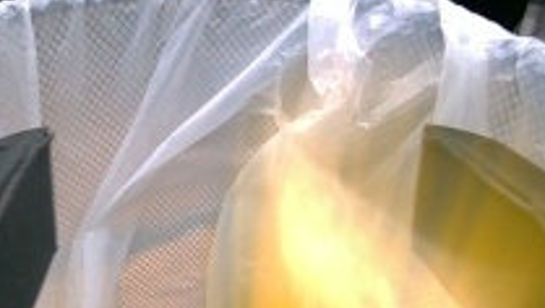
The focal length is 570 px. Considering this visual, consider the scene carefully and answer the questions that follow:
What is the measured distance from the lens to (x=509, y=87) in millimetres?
194

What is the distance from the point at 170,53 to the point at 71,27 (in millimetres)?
43

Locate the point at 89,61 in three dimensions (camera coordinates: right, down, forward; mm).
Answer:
(-72, -37, 215)

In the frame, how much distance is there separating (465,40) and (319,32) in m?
0.052

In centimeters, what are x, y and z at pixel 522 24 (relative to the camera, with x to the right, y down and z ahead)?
(69.2, -36.4, 168.4)

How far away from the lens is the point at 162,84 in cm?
23.5

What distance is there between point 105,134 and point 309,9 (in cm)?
9.9

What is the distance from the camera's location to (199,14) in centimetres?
22.8

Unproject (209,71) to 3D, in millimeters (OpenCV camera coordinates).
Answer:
(-27, -35, 240)

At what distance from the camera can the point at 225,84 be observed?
242 mm

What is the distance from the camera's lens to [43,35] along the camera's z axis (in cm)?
19.8

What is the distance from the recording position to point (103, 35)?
0.215 metres

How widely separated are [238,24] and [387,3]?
5.9cm

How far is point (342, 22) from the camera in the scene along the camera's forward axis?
0.725ft

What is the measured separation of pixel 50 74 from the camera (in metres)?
0.206

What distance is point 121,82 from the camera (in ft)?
0.745
